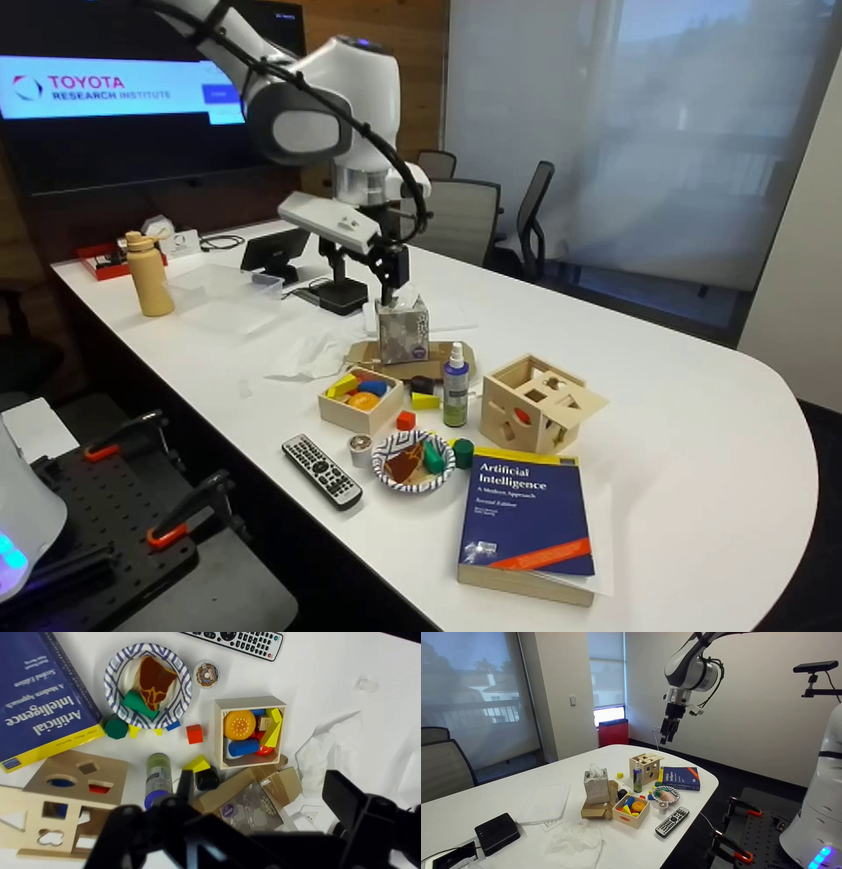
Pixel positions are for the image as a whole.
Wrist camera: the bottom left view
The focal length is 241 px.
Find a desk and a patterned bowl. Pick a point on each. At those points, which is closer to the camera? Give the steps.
Desk: pixel (316, 672), depth ≈ 51.5 cm
Patterned bowl: pixel (183, 694), depth ≈ 45.5 cm
Comparison: 45.5 < 51.5
Closer to the camera: patterned bowl
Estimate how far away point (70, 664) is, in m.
0.41
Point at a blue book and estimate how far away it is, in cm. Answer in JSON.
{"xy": [40, 691], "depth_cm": 38.5}
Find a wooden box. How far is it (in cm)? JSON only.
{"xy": [73, 816], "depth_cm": 40.7}
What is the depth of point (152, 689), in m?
0.43
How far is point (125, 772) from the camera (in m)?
0.48
